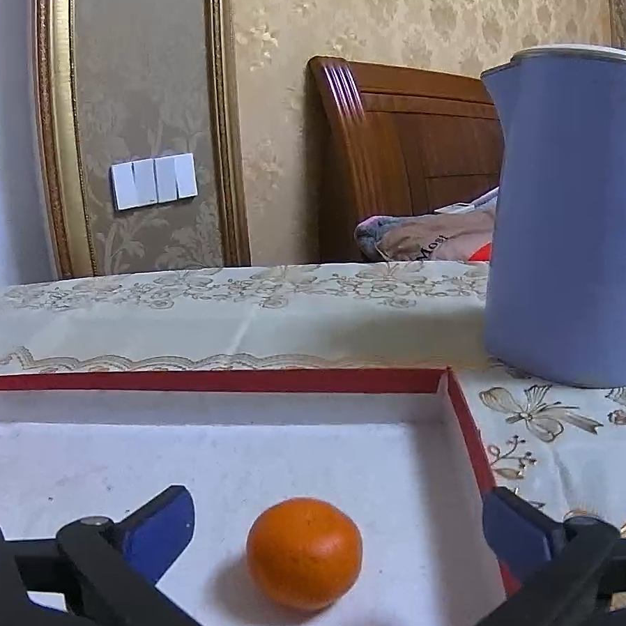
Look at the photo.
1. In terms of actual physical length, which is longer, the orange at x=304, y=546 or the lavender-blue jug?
The lavender-blue jug
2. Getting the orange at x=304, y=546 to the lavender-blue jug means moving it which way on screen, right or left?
Right
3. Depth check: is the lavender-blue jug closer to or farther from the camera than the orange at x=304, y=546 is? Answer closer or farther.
Farther
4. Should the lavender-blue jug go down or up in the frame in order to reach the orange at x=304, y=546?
Down
